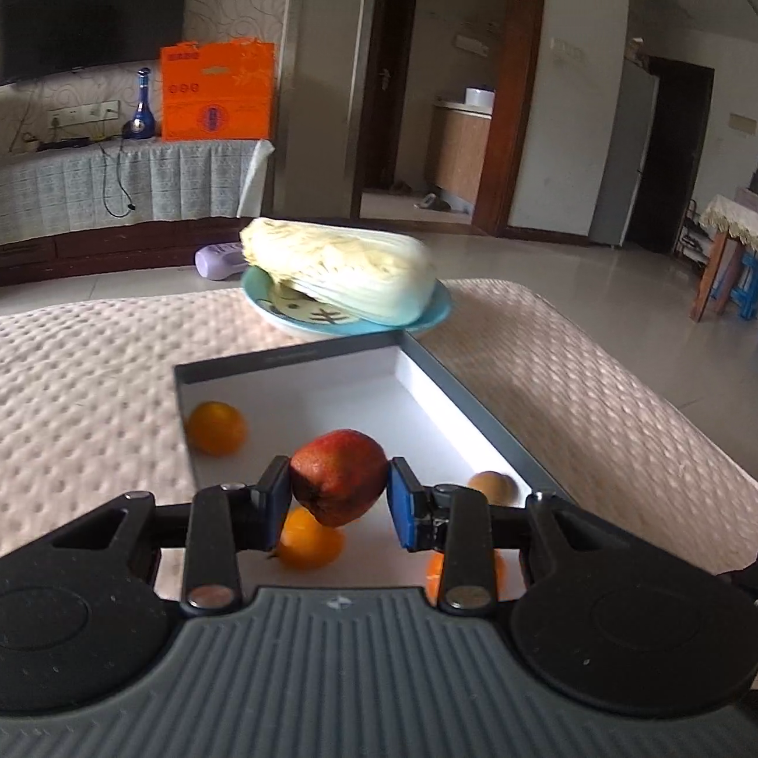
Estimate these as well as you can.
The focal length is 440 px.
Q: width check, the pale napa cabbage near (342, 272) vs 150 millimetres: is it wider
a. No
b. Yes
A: a
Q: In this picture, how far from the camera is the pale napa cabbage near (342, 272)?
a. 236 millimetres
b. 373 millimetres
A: b
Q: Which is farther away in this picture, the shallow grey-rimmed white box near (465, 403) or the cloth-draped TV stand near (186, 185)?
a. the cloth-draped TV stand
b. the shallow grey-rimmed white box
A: a
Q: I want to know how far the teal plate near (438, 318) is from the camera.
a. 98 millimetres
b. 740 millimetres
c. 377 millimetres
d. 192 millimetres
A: c
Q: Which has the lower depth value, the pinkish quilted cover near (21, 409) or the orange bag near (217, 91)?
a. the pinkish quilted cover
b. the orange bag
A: a
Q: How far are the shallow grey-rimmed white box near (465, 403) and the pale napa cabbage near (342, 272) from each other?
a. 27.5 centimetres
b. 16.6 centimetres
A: b
